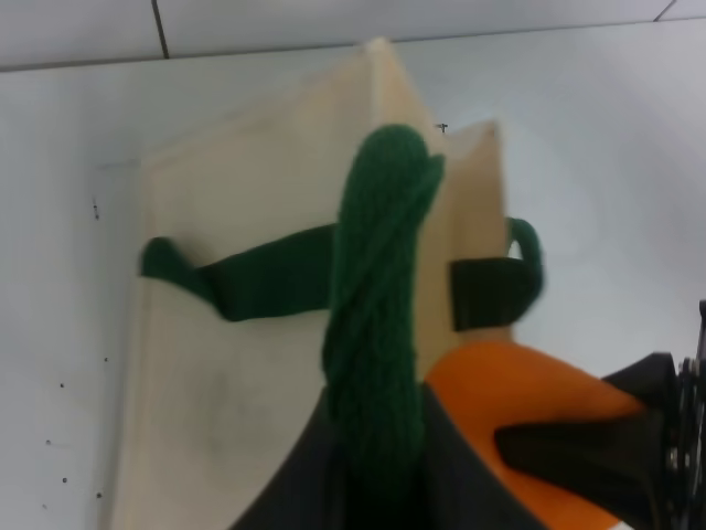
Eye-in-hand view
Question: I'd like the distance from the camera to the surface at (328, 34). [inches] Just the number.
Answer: 19.4

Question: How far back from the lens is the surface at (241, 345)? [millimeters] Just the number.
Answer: 426

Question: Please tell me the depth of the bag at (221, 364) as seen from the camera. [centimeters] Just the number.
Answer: 42.7

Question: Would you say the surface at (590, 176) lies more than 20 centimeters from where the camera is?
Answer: yes

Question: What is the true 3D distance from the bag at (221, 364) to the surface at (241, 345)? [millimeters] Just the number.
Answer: 18

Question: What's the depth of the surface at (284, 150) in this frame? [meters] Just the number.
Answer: 0.457

